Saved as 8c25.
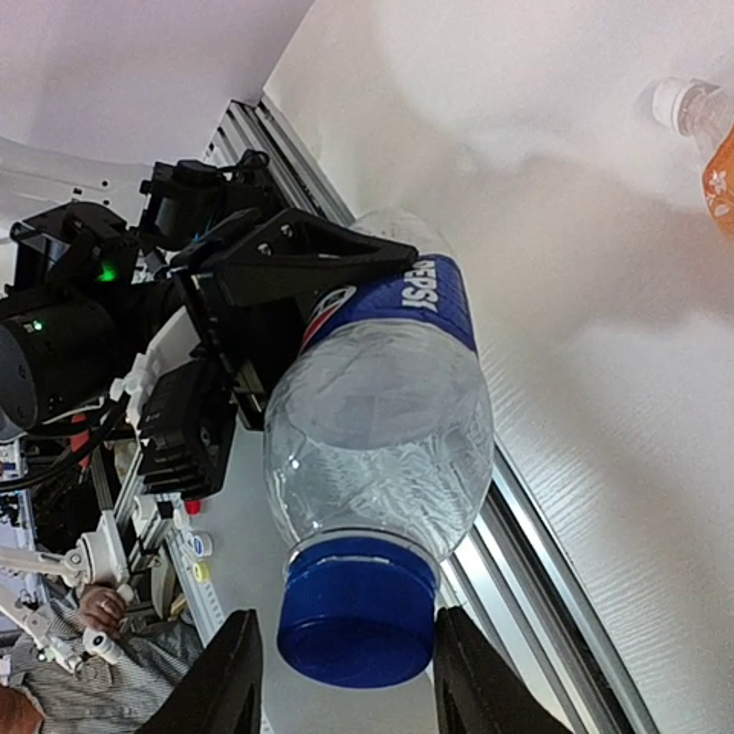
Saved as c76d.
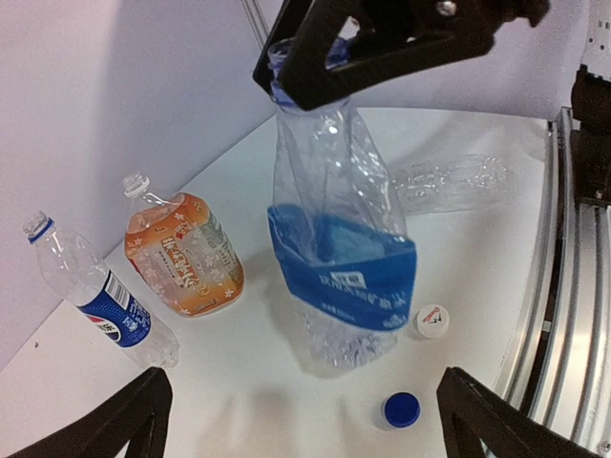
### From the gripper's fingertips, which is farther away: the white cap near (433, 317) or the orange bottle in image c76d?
The orange bottle

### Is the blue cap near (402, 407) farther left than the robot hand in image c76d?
Nope

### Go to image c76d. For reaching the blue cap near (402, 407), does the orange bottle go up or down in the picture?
Down

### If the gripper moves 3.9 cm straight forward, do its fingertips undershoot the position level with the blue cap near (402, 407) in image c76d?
Yep

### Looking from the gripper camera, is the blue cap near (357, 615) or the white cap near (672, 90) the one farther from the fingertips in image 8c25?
The white cap

